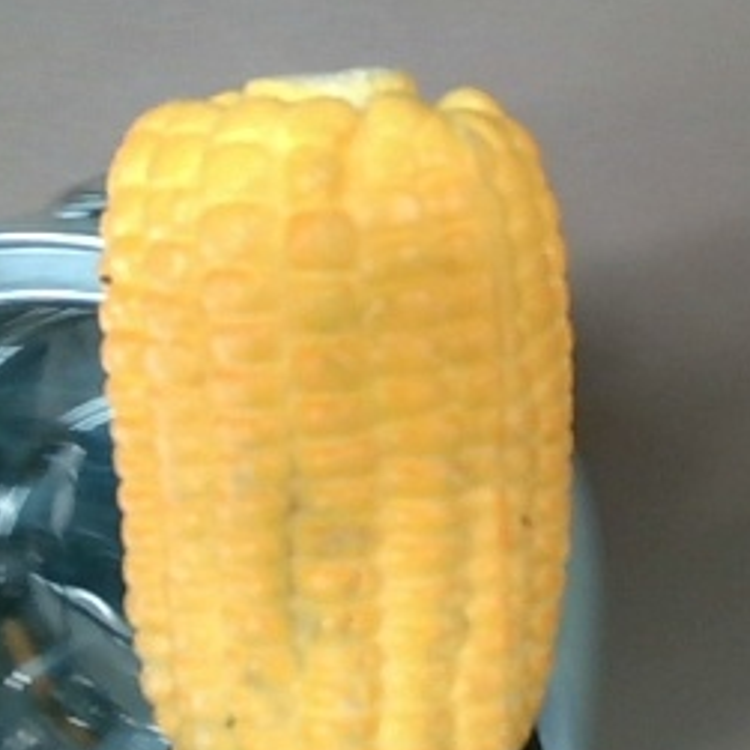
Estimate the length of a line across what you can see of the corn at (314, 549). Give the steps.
True size ≈ 4.6 cm
Opposite edges: (130, 552), (566, 545)
Apparent size = √((566 - 130)² + (552 - 545)²) = 436 px
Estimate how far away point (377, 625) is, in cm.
11.5
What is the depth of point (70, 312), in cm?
24.8
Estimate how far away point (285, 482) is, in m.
0.111
